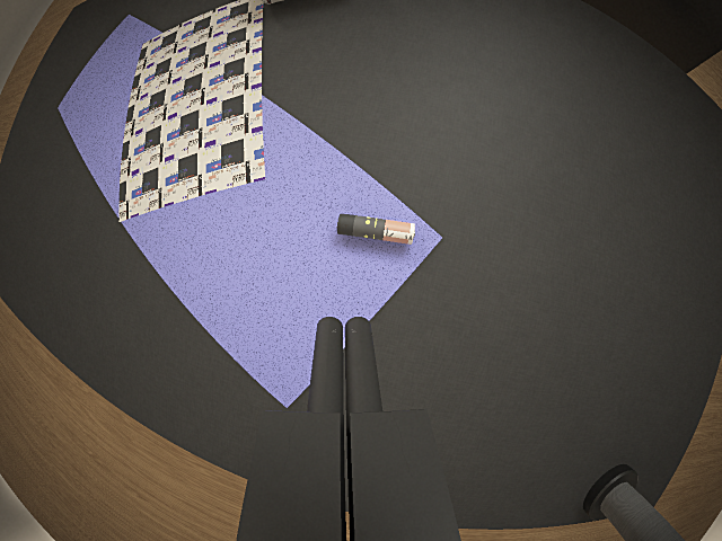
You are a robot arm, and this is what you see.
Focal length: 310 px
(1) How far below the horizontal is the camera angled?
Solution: ~86 degrees
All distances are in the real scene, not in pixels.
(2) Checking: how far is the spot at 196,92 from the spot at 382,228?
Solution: ~28 cm
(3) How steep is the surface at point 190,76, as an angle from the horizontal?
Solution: ~0 degrees
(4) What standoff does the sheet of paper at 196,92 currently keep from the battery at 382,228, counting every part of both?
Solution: ~9 cm
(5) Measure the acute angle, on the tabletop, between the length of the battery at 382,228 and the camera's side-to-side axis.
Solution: ~8 degrees
